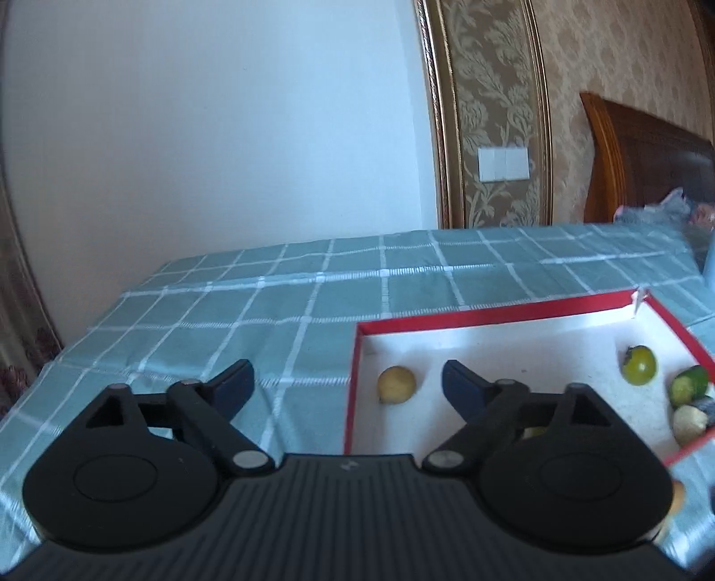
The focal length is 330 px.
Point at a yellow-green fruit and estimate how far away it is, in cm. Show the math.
Position in the image: (396, 382)
Opposite edges: (377, 385), (416, 385)
Span in the image = 416 - 377 = 39 px
Physical span ≈ 2.9 cm
Depth = focal length · physical span / span in the image = 330 · 2.9 / 39 = 24.5 cm
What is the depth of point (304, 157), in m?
0.775
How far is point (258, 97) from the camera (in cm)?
69.6
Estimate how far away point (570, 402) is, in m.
0.078
